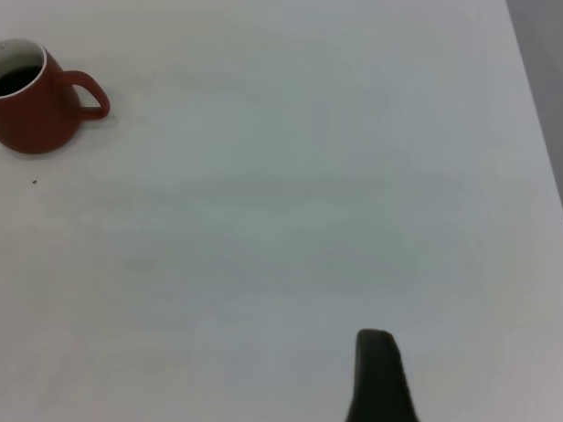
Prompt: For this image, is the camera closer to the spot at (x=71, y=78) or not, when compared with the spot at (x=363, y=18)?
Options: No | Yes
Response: Yes

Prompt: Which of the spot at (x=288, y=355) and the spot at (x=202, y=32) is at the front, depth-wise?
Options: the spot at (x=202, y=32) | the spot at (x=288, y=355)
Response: the spot at (x=288, y=355)

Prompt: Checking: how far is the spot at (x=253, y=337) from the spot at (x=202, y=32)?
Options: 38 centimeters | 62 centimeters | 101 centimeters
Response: 38 centimeters

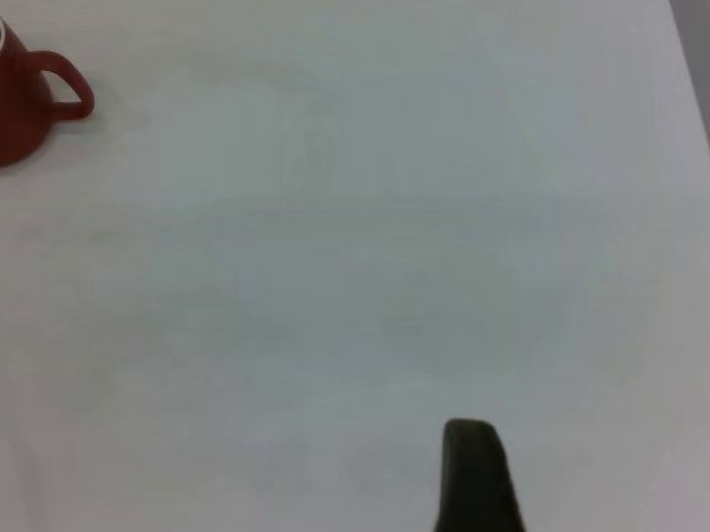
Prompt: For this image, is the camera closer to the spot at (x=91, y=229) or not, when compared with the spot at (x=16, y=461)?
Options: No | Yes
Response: No

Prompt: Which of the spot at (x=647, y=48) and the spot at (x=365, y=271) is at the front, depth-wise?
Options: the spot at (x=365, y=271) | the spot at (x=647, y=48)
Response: the spot at (x=365, y=271)

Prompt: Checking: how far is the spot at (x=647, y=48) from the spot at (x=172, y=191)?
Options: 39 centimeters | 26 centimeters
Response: 39 centimeters

